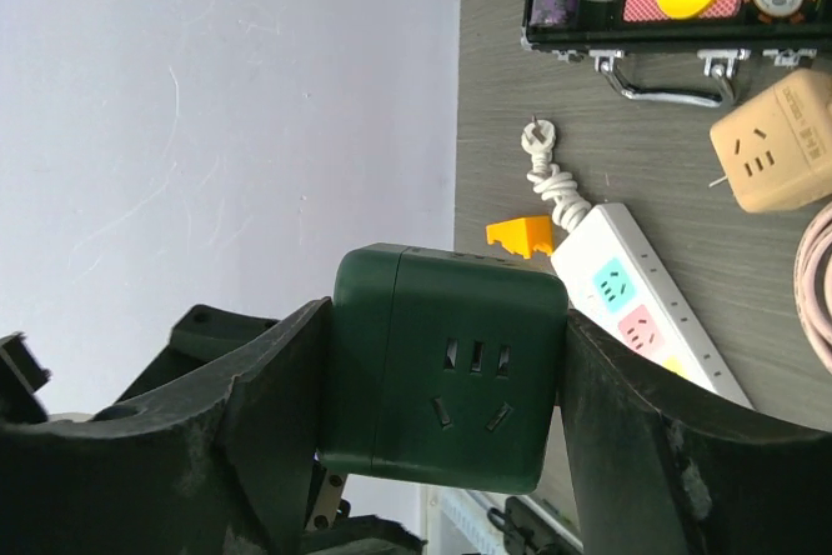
If this image were rotated a full 360 degrees, on which side of the plug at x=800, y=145 would the dark green cube at x=450, y=318 be, right or left? Answer: left
Which appears later when sweeping across the photo from left to right, the dark green cube at x=450, y=318 or the plug? Answer: the plug
If a scanner read this picture from top to bottom, which of the dark green cube at x=450, y=318 or the plug would get scanned first? Answer: the plug
Treated as a south-up map, would the dark green cube at x=450, y=318 lie to the south of the plug? Answer: no
